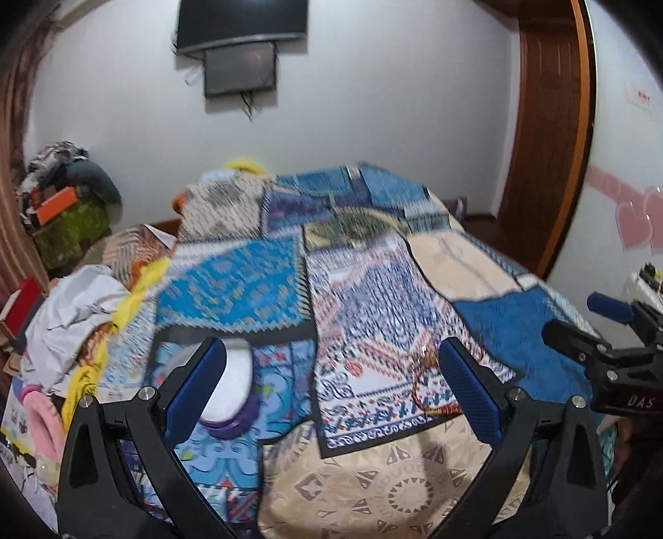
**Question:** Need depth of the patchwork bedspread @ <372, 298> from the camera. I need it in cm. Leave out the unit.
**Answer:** 27.6

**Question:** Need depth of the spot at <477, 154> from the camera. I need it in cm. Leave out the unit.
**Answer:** 167.5

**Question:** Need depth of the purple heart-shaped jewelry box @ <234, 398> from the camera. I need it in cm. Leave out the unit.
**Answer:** 19.0

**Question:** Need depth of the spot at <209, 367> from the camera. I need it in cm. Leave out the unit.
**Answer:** 9.1

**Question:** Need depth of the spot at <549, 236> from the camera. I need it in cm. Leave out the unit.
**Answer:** 131.7

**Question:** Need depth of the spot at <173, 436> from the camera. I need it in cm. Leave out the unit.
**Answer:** 5.6

